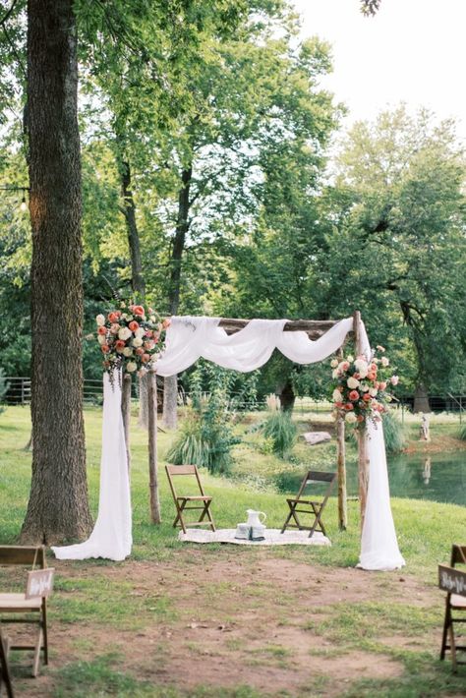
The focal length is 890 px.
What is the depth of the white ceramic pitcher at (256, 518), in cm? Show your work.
Endpoints: (246, 517), (266, 517)
Physical size: about 26.4 cm
Size in the image = 266 - 246 = 20 px
Distance from the camera = focal length * physical size / size in the image = 890 * 26.4 / 20 = 1174.8 cm
